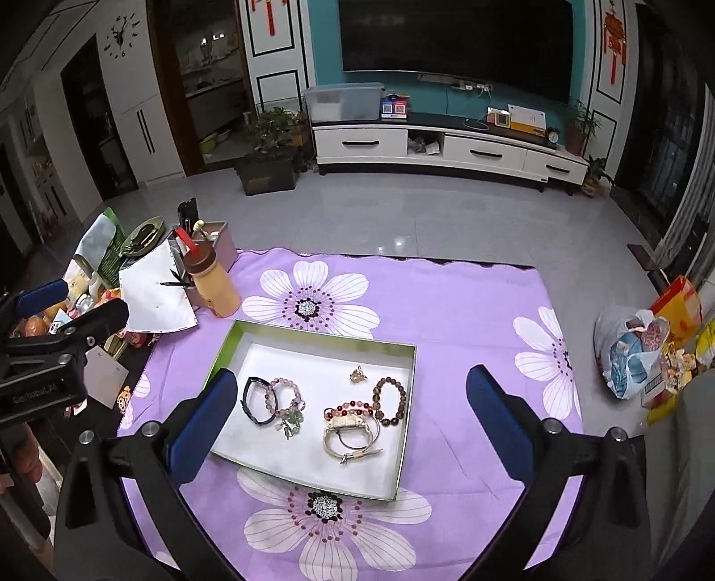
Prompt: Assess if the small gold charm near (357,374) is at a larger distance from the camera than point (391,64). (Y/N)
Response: N

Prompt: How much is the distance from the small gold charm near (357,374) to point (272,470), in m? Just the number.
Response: 0.192

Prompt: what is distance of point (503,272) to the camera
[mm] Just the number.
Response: 527

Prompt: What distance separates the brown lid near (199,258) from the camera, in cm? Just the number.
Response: 40.8

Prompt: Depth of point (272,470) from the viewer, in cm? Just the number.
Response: 31.2

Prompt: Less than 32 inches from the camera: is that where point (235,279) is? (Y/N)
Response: Y

